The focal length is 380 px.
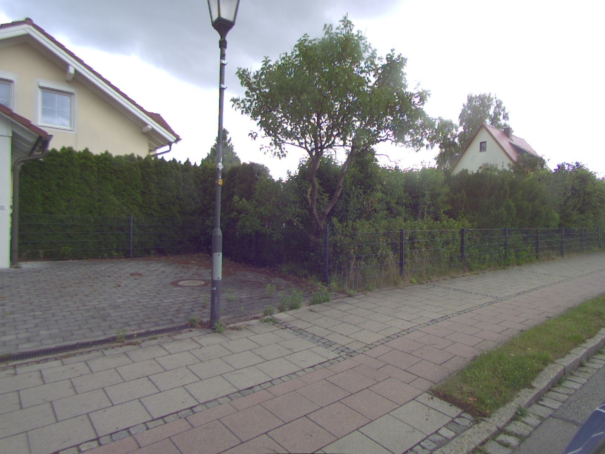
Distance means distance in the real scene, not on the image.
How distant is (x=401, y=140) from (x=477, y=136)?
30.6 meters

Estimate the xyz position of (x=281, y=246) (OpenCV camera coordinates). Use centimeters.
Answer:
(-49, 45, 888)

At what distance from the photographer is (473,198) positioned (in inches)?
466

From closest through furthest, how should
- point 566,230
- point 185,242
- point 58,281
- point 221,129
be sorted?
point 221,129
point 58,281
point 185,242
point 566,230

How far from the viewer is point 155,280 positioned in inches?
282

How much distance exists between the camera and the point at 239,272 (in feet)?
27.3

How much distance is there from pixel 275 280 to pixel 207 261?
122 inches

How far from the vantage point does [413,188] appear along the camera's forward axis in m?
10.5

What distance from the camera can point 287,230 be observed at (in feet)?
29.5

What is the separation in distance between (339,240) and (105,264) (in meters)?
5.31

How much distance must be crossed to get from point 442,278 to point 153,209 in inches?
307

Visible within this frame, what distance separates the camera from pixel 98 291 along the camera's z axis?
20.2 feet

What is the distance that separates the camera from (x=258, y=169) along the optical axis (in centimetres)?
1001

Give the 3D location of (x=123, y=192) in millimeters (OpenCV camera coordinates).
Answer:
(-4784, -890, 10082)

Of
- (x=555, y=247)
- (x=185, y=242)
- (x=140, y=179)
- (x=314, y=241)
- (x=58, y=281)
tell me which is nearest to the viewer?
(x=58, y=281)

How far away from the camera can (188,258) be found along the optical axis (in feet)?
33.4

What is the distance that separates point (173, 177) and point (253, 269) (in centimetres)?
429

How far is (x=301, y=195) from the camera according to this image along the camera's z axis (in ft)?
29.7

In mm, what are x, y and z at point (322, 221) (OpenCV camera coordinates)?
(437, -125, 8187)

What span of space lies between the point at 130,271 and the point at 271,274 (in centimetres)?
297

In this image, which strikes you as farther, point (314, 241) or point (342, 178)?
point (342, 178)

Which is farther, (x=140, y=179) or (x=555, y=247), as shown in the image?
(x=555, y=247)

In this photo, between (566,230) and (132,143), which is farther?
(566,230)
